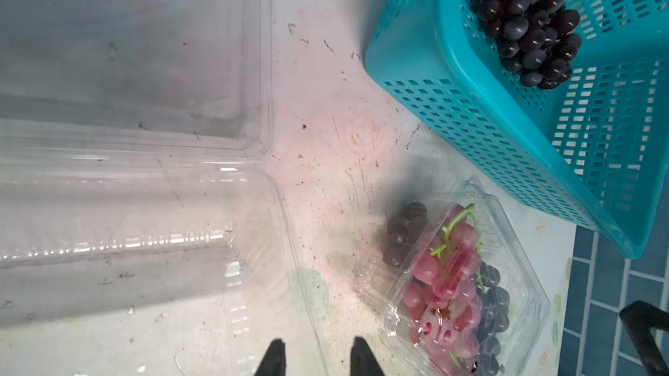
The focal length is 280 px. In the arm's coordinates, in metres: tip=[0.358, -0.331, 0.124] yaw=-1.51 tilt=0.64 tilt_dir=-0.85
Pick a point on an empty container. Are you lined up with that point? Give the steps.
Empty container: at (98, 218)
Going straight down, the gripper lands at: (236, 248)
Error right in the image ≈ -0.072 m
Error up in the image ≈ 0.027 m
Image right, in the arm's axes = (cos(yaw), sin(yaw)) = (cos(-1.51), sin(-1.51)) = (0.061, -0.998)
Image up, in the arm's axes = (-sin(yaw), cos(yaw)) = (0.998, 0.061)
Move = error right × image right + error up × image up = -0.072 × (0.061, -0.998) + 0.027 × (0.998, 0.061) = (0.023, 0.074) m
New position = tip + move = (0.358, -0.331) + (0.023, 0.074) = (0.381, -0.257) m
Distance to move = √(0.023² + 0.074²) = 0.077 m
Lined up (within 0.02 m)? 0.077 ≥ 0.02, so no
